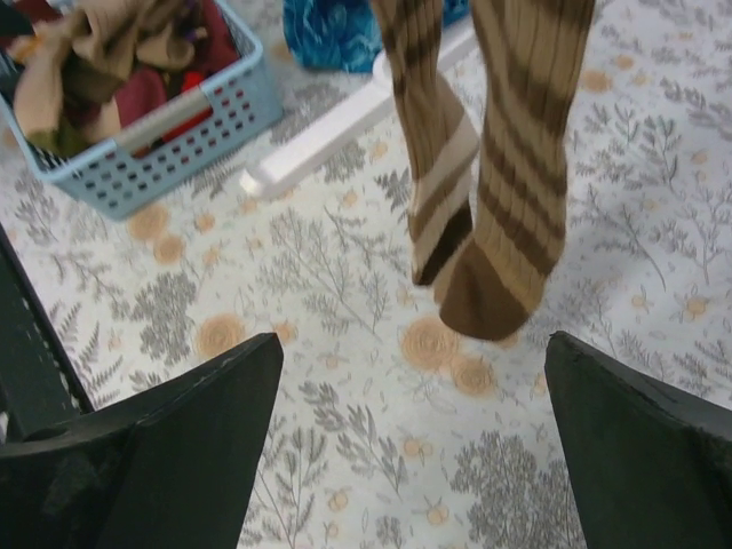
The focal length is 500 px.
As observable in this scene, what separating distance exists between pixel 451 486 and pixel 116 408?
0.288m

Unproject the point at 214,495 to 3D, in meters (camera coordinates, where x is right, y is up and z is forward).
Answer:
(-0.031, -0.045, 0.104)

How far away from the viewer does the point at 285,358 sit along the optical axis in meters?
0.395

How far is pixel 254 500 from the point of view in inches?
13.95

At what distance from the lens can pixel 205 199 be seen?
478 millimetres

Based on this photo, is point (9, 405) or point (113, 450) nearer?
point (113, 450)

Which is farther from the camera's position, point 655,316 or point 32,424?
point 32,424

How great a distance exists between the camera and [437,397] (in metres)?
0.359

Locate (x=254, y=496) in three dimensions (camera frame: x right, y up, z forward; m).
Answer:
(-0.078, -0.157, 0.355)

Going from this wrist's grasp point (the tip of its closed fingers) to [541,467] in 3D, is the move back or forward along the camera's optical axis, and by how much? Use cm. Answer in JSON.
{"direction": "forward", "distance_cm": 17.6}

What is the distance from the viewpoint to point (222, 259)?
1.462ft

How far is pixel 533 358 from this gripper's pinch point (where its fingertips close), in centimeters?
23.9

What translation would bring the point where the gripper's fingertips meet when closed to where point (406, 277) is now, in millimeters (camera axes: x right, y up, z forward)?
(20, 18, 256)

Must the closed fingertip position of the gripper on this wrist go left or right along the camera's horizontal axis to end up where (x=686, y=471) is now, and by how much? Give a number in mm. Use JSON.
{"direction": "right", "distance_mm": 33}

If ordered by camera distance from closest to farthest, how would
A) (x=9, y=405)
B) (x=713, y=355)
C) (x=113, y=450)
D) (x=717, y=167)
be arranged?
1. (x=113, y=450)
2. (x=713, y=355)
3. (x=717, y=167)
4. (x=9, y=405)

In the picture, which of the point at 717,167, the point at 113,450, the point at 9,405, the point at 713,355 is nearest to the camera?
the point at 113,450

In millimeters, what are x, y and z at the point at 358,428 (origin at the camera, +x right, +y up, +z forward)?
(-5, -112, 361)

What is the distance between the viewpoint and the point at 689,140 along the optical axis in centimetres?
40.7

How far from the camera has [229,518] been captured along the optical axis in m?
0.112

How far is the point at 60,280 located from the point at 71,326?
51 millimetres

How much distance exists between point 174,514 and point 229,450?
0.079 feet

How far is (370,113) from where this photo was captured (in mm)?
463

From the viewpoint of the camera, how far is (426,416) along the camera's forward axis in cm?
35.4

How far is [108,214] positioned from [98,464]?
454 millimetres

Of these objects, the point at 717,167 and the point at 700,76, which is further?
the point at 700,76

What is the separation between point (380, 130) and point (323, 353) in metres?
0.221

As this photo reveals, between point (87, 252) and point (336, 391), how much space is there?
276 mm
